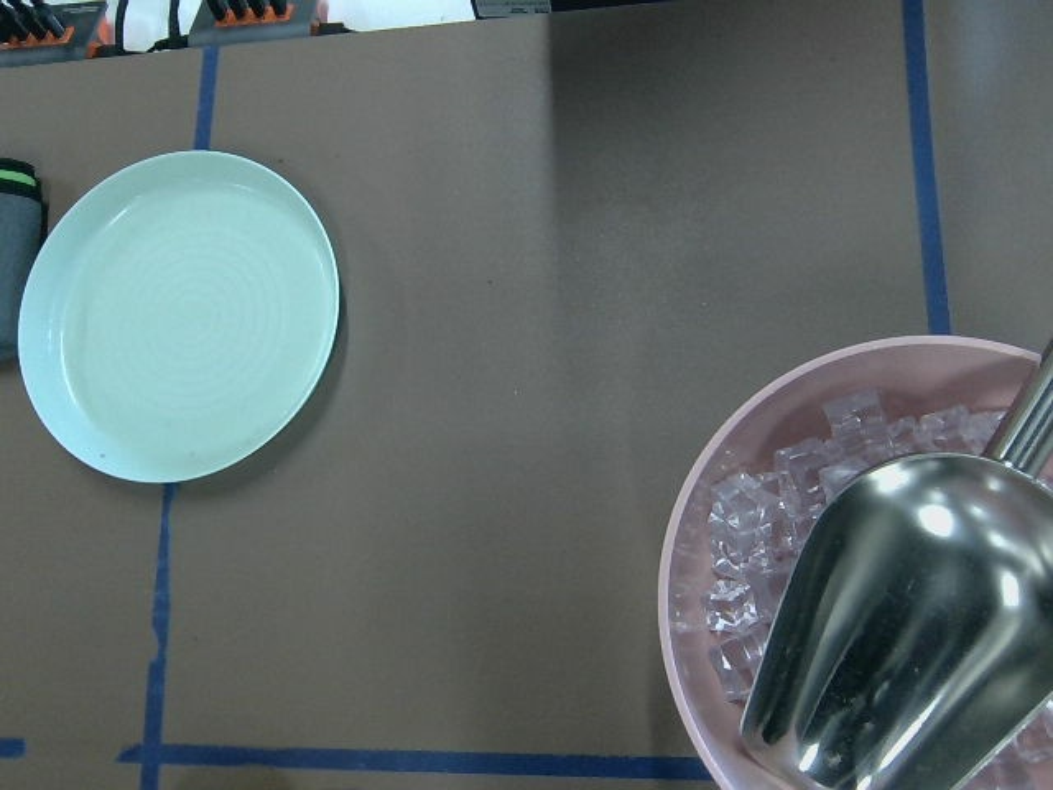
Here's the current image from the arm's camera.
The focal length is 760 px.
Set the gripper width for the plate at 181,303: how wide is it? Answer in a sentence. My estimate is 19 cm.
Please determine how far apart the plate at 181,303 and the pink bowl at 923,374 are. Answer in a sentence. They're about 38 cm apart.
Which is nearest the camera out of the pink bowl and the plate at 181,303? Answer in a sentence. The pink bowl is in front.
